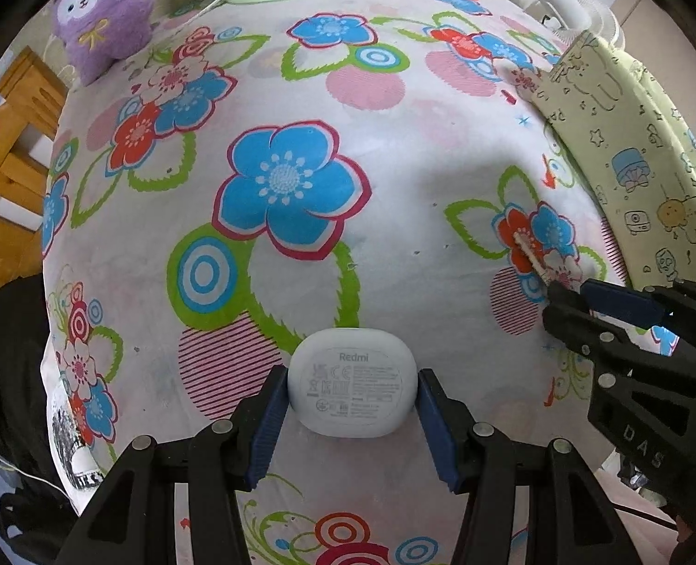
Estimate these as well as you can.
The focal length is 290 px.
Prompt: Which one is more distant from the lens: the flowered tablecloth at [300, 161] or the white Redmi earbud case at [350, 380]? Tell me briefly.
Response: The flowered tablecloth, by depth.

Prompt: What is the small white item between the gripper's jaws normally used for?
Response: Storing and charging wireless earbuds

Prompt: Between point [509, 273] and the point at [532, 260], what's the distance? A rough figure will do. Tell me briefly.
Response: approx 21 mm

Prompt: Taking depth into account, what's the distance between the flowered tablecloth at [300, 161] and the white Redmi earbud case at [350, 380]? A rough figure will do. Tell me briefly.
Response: 120 mm or so.

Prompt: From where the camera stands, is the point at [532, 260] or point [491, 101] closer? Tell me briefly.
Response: The nearer one is the point at [532, 260].

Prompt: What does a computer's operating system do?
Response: It manages the computer's hardware and lets other programs run.

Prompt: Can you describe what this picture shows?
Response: Black gripper jaws are positioned on either side of a small white case on a surface covered with a colourful flower-print cloth, with another black gripper arm at the right.

